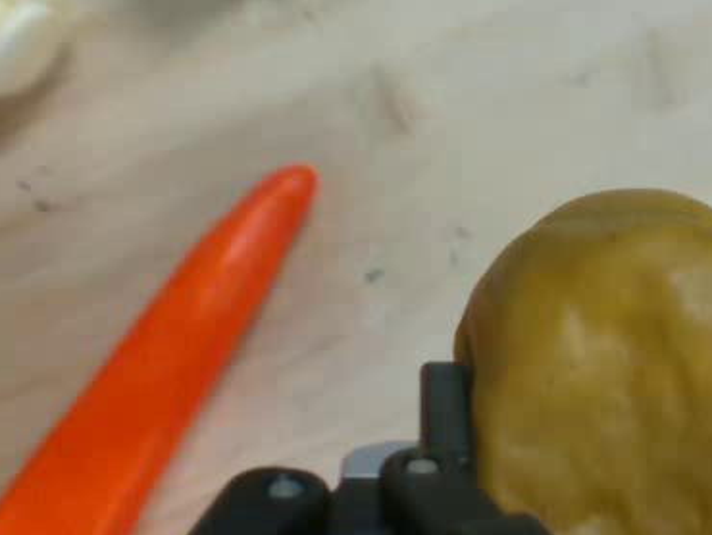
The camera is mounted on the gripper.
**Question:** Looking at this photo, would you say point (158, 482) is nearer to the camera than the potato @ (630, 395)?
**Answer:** no

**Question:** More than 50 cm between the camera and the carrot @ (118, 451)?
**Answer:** no

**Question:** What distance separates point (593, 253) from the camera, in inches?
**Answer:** 6.1 in

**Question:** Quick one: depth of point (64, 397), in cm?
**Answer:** 33.5 cm

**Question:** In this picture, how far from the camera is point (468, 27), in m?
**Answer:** 0.337 m

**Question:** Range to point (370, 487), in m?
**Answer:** 0.143 m

